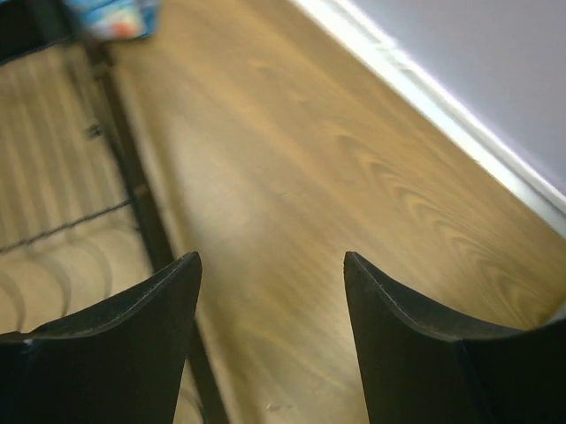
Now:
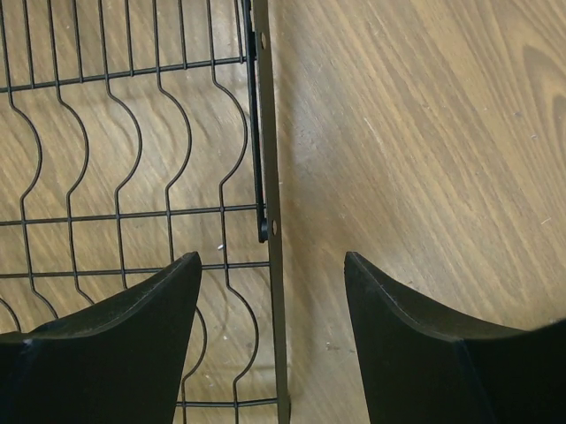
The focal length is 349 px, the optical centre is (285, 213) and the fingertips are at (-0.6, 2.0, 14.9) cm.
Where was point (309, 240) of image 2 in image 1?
[228, 323]
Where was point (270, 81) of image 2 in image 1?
[155, 212]
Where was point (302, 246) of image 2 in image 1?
[224, 329]
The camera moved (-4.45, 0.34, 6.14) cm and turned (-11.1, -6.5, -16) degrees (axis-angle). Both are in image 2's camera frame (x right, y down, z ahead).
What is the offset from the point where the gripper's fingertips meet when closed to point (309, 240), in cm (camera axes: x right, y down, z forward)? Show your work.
In image 1: (228, 323)
Lens distortion: small
Without the rotation = (228, 323) rotated by (11.1, 6.5, 16) degrees = (252, 238)
Parallax in x = 252 - 309 = -57 px
Pixels from centre = 252 - 285 = -33 px
Depth = (focal length * move right - pixels from centre * move ahead) / parallax = (349 * (-4.45) - (-33) * 6.14) / (-57) = (-1553.05 - (-202.62)) / (-57) = -1350.43 / (-57) = 23.7 cm
Right of the camera = (x - centre x) * depth / focal length = (309 - 285) * 23.7 / 349 = 1.6 cm
Down from the camera = (y - centre y) * depth / focal length = (240 - 213) * 23.7 / 349 = 1.8 cm
Offset = (right, down, depth) - fingertips = (1.6, 1.8, 23.7) - (-0.6, 2.0, 14.9) = (2.2, -0.2, 8.8) cm
Between the fingers? no
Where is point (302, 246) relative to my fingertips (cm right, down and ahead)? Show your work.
In image 1: (224, 329)
Lens distortion: small
Without the rotation = (224, 329) rotated by (11.1, 6.5, 16) degrees = (247, 243)
Parallax in x = 247 - 302 = -55 px
Pixels from centre = 247 - 285 = -38 px
Depth = (focal length * move right - pixels from centre * move ahead) / parallax = (349 * (-4.45) - (-38) * 6.14) / (-55) = (-1553.05 - (-233.32)) / (-55) = -1319.73 / (-55) = 24.0 cm
Right of the camera = (x - centre x) * depth / focal length = (302 - 285) * 24.0 / 349 = 1.2 cm
Down from the camera = (y - centre y) * depth / focal length = (246 - 213) * 24.0 / 349 = 2.3 cm
Offset = (right, down, depth) - fingertips = (1.2, 2.3, 24.0) - (-0.6, 2.0, 14.9) = (1.8, 0.3, 9.1) cm
Between the fingers? no
